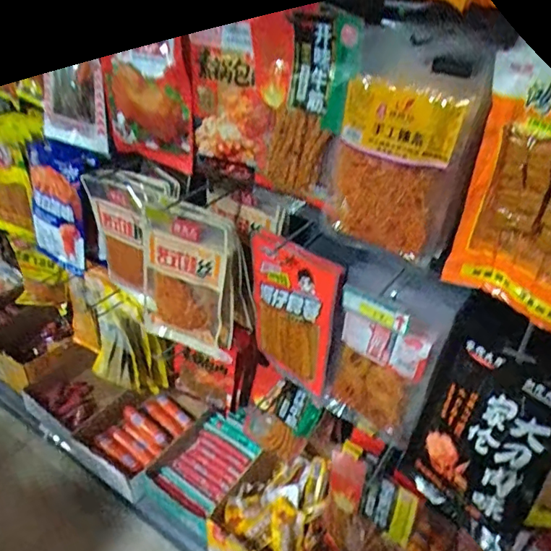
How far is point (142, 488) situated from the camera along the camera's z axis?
1258 mm

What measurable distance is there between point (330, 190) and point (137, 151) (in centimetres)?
43.0

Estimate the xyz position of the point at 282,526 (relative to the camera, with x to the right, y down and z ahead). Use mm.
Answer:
(15, 551, 1121)

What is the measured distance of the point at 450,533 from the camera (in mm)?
1094

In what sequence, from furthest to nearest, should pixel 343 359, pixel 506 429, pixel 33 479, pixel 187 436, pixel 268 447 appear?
pixel 33 479, pixel 187 436, pixel 268 447, pixel 343 359, pixel 506 429

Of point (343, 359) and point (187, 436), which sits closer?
point (343, 359)

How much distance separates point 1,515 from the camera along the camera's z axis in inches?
65.32

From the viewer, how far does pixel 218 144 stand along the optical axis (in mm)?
753

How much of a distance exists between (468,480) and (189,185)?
0.632 m

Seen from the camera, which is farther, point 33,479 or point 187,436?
point 33,479

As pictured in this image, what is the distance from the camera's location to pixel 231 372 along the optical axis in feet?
3.889

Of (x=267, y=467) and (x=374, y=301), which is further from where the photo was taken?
(x=267, y=467)

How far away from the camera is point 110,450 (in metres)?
1.411

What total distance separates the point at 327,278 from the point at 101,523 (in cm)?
113.6

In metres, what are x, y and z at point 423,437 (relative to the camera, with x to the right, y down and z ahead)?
(0.205, 0.225, 0.707)

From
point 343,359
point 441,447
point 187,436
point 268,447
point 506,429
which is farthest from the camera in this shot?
point 187,436

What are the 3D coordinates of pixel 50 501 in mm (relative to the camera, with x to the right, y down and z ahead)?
(-691, 693, 1564)

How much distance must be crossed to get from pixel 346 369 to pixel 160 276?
368mm

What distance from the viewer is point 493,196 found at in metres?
0.534

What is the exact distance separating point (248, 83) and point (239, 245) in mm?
256

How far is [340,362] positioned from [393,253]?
0.788 ft

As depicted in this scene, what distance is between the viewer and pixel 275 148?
2.268 feet

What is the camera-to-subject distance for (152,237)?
875 millimetres
